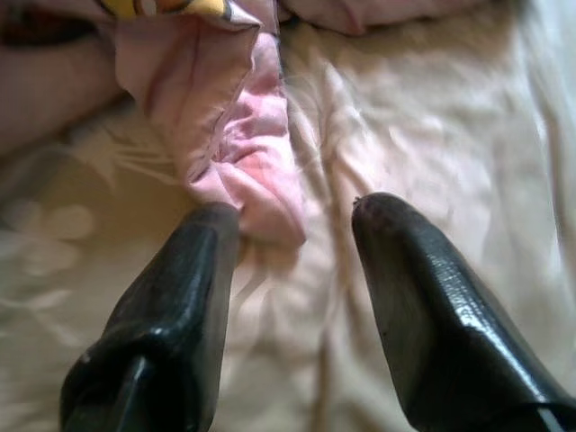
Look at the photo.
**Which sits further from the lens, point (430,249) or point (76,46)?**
Point (76,46) sits farther back.

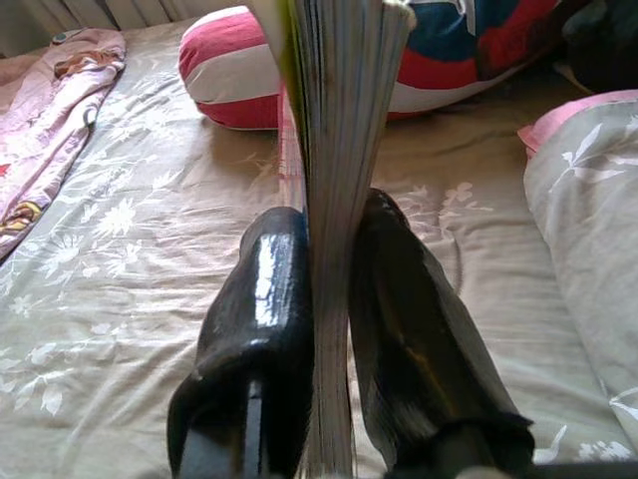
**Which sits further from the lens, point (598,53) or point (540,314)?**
Point (598,53) sits farther back.

